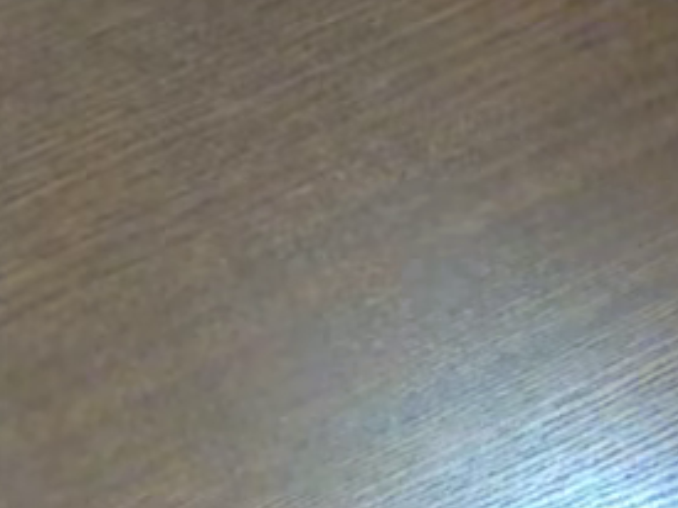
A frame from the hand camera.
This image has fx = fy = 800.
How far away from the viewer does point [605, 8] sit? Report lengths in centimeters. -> 28.0 cm.
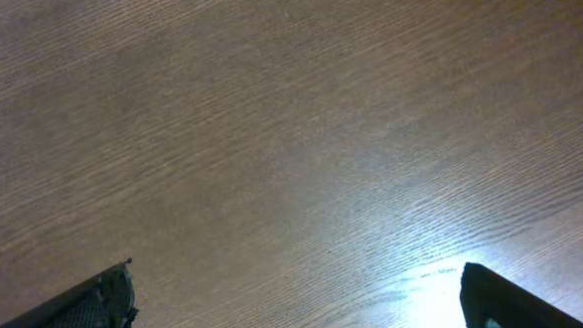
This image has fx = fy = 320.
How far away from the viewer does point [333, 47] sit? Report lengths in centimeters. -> 25.2 cm.
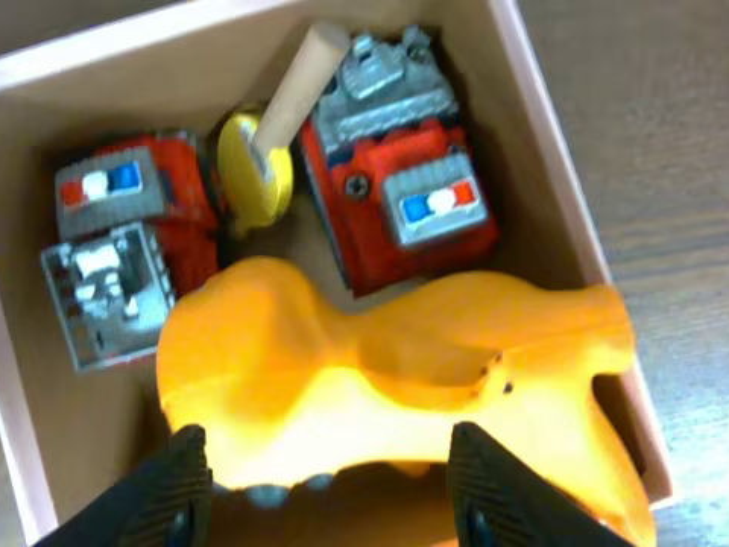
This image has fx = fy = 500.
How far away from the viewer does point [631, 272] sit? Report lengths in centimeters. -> 25.9 cm.
